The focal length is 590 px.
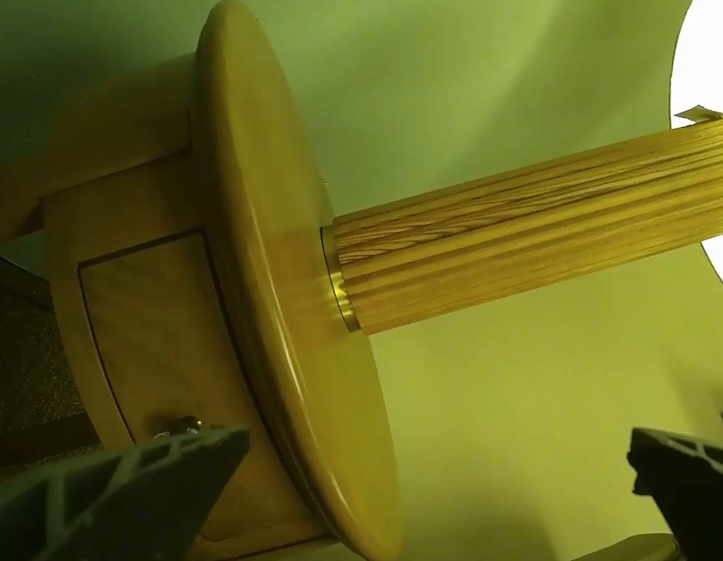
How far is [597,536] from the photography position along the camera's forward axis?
1.16 metres

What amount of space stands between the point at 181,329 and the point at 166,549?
0.823 feet

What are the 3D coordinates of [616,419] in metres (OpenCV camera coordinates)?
(0.568, 0.314, 1.244)

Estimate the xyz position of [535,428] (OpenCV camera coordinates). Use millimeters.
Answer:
(382, 332, 1262)

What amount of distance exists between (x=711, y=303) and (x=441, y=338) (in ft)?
2.19

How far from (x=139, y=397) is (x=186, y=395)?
27mm

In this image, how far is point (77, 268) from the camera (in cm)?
34.1

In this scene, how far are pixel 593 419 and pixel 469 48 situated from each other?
86.2 centimetres

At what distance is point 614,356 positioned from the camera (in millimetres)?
1295

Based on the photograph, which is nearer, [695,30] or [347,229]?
[347,229]

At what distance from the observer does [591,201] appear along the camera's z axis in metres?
0.51

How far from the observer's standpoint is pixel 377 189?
112.7cm

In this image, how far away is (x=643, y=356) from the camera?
1285 millimetres

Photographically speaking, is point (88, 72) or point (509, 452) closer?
point (88, 72)

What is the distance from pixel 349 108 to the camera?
34.78 inches

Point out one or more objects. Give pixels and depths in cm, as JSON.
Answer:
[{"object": "lit lamp", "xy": [542, 225], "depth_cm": 51.1}]

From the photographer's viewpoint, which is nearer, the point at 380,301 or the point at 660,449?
the point at 660,449

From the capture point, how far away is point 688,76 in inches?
26.26
